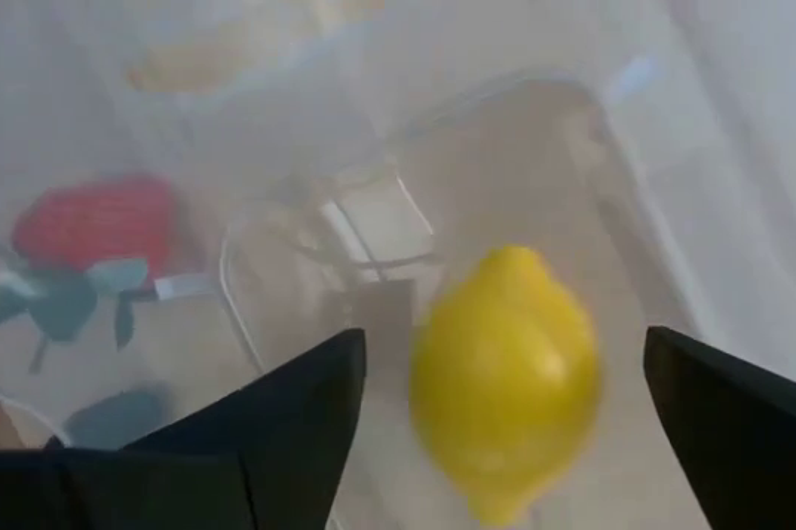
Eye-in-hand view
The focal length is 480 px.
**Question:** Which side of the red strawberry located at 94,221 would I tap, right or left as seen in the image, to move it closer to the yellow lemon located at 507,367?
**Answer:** left

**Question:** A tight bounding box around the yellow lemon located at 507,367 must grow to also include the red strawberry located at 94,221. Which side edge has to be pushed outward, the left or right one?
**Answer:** left

